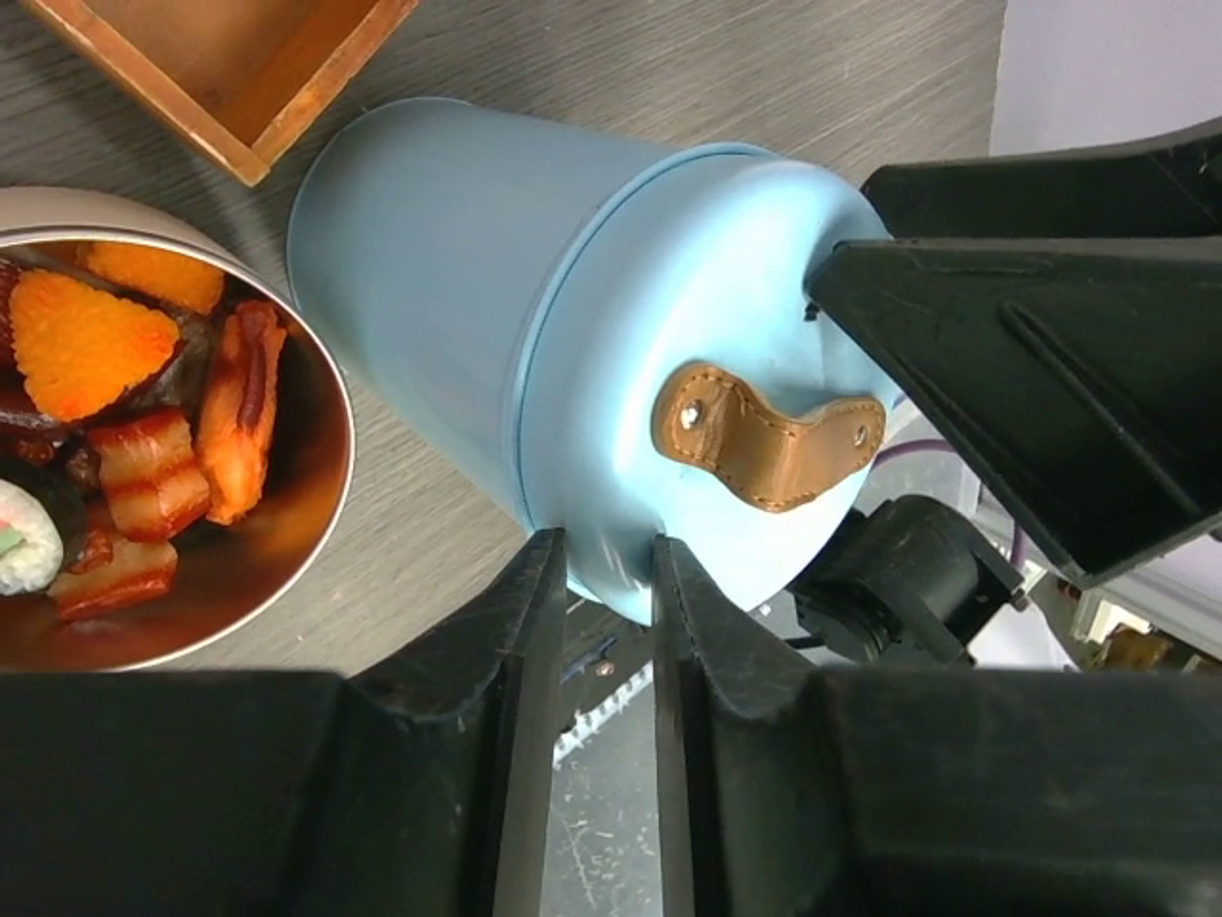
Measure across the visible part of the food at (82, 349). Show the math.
Actual size: about 3.2 cm
Opposite edges: (57, 417), (104, 292)
Size in the image = sqrt((104 - 57)^2 + (417 - 292)^2) = 134 px
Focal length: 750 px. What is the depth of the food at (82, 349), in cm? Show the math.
Distance = focal length * actual size / size in the image = 750 * 3.2 / 134 = 17.9 cm
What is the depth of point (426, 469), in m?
0.311
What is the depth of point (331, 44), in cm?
18.6
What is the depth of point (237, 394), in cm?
20.5
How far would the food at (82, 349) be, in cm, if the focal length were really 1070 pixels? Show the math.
Distance = focal length * actual size / size in the image = 1070 * 3.2 / 134 = 25.6 cm
